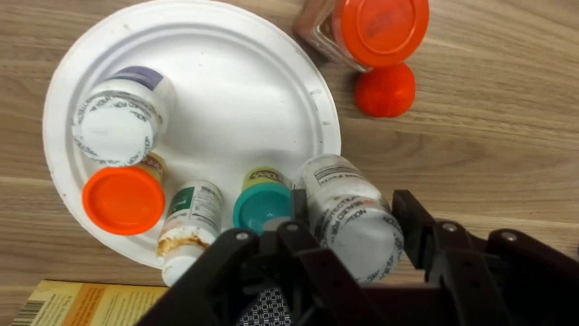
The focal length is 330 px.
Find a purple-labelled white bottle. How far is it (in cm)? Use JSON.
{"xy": [115, 127], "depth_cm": 17.4}
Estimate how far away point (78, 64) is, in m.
0.220
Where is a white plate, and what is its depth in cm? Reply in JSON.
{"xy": [235, 113], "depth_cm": 26.6}
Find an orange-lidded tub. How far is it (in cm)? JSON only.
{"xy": [122, 201], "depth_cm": 22.4}
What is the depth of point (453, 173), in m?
0.324
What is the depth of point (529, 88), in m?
0.302
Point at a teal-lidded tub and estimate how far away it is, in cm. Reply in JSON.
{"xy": [258, 208], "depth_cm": 24.6}
